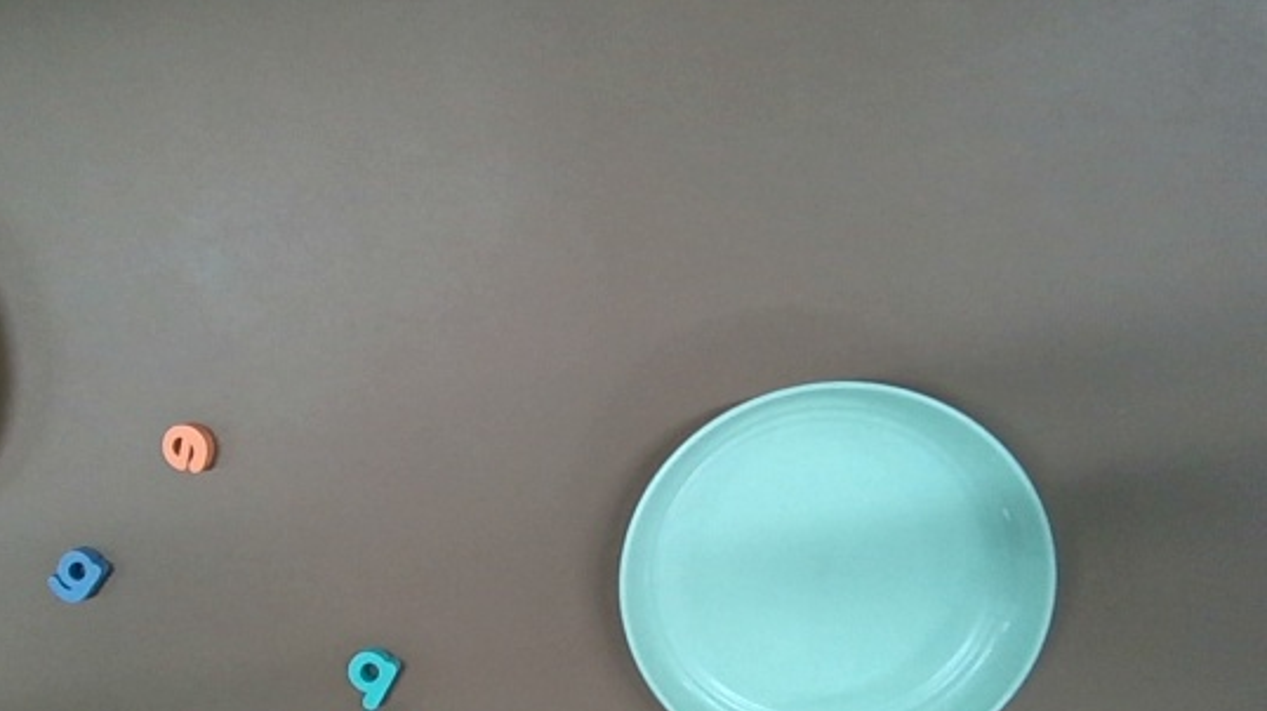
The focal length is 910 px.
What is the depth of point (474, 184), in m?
0.43
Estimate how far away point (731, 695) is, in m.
0.47
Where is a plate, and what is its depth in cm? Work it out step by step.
Position in the image: (839, 563)
Edge pixels: (620, 580), (1053, 580)
Size in pixels = 1053 - 620 = 433 px
Real size ≈ 19.7 cm
Depth = focal length · real size / size in pixels = 910 · 19.7 / 433 = 41.4 cm
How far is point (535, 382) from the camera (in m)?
0.45
